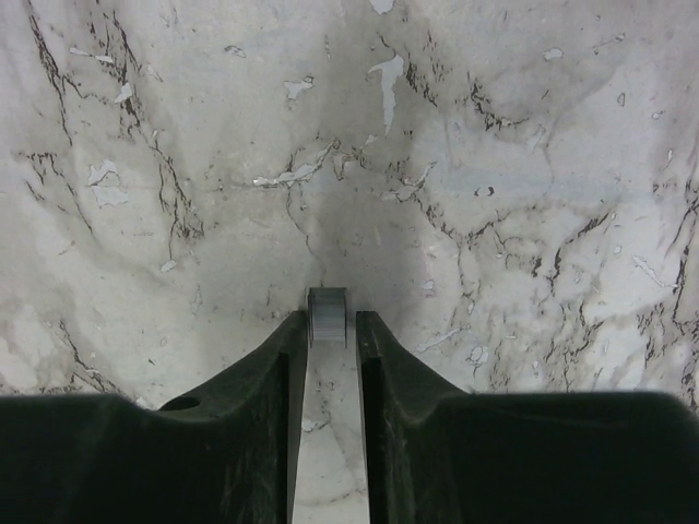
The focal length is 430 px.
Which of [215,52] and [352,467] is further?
[352,467]

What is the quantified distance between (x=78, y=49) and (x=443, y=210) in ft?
0.38

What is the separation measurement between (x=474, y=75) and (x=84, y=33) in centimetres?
10.8

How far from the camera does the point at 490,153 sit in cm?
12.6

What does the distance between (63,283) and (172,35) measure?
93mm

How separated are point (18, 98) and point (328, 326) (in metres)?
0.12

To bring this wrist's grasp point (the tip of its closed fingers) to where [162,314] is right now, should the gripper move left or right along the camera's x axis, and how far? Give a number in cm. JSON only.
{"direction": "left", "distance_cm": 6.1}

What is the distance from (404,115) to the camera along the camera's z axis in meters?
0.12

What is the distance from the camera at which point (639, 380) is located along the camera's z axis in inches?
6.22

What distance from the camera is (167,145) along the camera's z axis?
0.13 m

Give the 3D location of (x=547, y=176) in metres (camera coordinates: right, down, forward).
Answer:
(0.059, -0.026, 0.129)

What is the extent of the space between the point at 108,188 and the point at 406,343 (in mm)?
112

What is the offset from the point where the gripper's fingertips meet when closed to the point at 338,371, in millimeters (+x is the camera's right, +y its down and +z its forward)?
(2, 22, 12)

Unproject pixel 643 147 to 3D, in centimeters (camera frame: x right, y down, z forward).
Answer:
(8.5, -3.4, 12.4)

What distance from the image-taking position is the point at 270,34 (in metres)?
0.12

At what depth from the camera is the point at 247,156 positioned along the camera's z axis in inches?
5.11

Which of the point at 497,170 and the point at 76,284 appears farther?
the point at 76,284

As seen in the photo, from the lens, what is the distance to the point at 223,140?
0.13 metres

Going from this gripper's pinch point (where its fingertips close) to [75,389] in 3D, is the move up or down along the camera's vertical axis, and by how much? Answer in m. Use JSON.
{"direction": "down", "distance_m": 0.032}

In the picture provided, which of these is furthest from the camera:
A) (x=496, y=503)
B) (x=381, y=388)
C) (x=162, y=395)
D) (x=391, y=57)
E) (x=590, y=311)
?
(x=162, y=395)

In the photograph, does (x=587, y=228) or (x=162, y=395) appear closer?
(x=587, y=228)

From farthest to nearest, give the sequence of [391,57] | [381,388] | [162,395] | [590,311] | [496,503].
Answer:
1. [162,395]
2. [590,311]
3. [391,57]
4. [381,388]
5. [496,503]

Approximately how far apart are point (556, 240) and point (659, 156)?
0.120 feet

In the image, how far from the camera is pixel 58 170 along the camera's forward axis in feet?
0.44

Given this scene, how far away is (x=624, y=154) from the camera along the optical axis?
12.5 cm

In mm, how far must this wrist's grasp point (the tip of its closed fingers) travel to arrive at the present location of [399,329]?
24

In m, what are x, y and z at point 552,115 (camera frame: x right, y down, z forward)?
(0.057, -0.042, 0.121)
